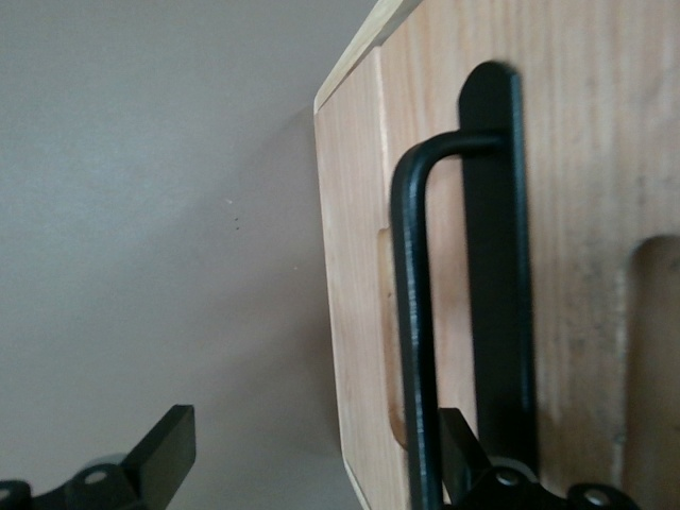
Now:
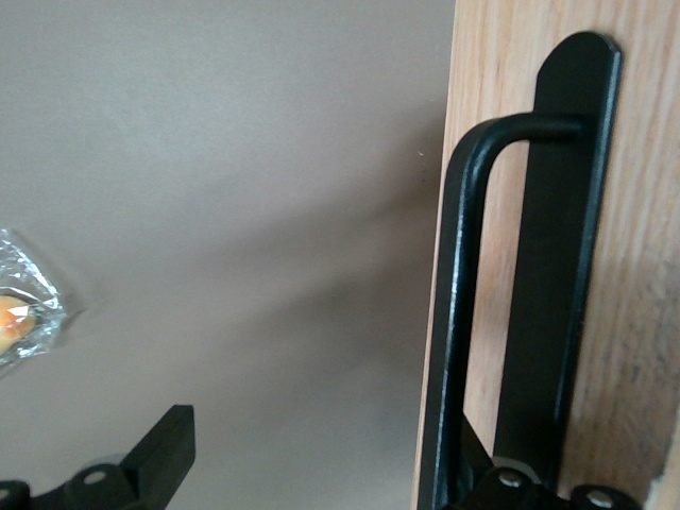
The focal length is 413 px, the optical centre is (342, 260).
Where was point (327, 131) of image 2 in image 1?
[118, 191]
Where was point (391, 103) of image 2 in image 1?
[185, 155]
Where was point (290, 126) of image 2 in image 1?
[74, 192]
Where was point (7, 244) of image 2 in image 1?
out of view
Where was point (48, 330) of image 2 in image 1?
out of view
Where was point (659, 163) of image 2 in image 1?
moved
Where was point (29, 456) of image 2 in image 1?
out of view
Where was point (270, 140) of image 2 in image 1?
[52, 208]
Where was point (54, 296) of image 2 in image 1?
out of view
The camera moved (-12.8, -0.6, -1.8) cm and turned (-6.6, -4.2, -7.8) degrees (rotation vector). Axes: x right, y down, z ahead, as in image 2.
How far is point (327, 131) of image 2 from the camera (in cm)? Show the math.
Match in image 1: (118, 191)
Lens distortion: small
Without the rotation = (118, 191) rotated by (6.6, 4.2, 7.8) degrees = (164, 116)
Shift in x = 164 - 327 = -163 px
Pixels from centre = 164 - 342 = -178 px
Depth = (focal length * move right - pixels from centre * move ahead) / shift = (413 * (-12.8) - (-178) * (-1.8)) / (-163) = (-5286.4 - 320.4) / (-163) = -5606.8 / (-163) = 34.4 cm
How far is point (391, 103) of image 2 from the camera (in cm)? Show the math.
Match in image 1: (185, 155)
Lens distortion: small
Without the rotation = (185, 155) rotated by (6.6, 4.2, 7.8) degrees = (232, 87)
Shift in x = 232 - 391 = -159 px
Pixels from centre = 232 - 342 = -110 px
Depth = (focal length * move right - pixels from centre * move ahead) / shift = (413 * (-12.8) - (-110) * (-1.8)) / (-159) = (-5286.4 - 198) / (-159) = -5484.4 / (-159) = 34.5 cm
